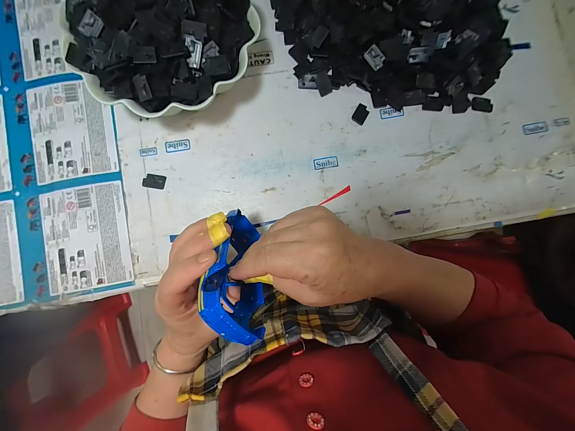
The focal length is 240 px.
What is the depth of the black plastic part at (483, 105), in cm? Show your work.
Opposite edges: (471, 103), (493, 106)
Actual span ≈ 3.1 cm
Span in the image = √((493 − 471)² + (106 − 103)²) = 22 px
Depth = focal length × actual span / span in the image = 240 × 3.1 / 22 = 33.8 cm
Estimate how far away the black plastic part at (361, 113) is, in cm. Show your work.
Opposite edges: (365, 105), (355, 122)
Actual span ≈ 2.8 cm
Span in the image = √((365 − 355)² + (122 − 105)²) = 20 px
Depth = focal length × actual span / span in the image = 240 × 2.8 / 20 = 33.6 cm
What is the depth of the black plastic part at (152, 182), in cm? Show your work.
Opposite edges: (142, 179), (165, 183)
Actual span ≈ 3.1 cm
Span in the image = √((165 − 142)² + (183 − 179)²) = 23 px
Depth = focal length × actual span / span in the image = 240 × 3.1 / 23 = 32.3 cm
